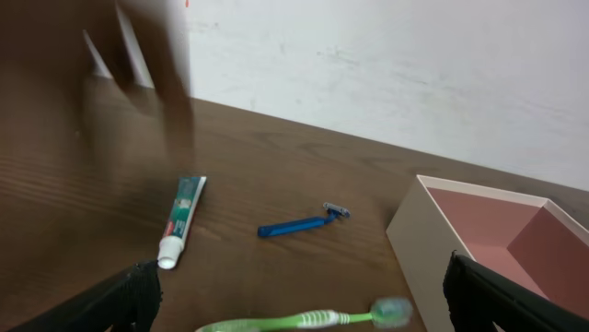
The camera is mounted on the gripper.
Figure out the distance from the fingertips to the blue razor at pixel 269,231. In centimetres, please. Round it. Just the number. 24
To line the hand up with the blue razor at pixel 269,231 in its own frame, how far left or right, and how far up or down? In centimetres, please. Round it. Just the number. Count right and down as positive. [-3, 14]
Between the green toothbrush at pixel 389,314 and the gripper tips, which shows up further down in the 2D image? The green toothbrush at pixel 389,314.
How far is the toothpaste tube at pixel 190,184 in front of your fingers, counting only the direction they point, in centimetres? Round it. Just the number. 23
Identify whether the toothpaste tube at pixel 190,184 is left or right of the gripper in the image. left
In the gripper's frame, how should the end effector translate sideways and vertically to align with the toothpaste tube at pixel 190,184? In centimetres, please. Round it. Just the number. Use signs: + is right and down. [-12, 10]
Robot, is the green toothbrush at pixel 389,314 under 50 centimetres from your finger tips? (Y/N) Y.
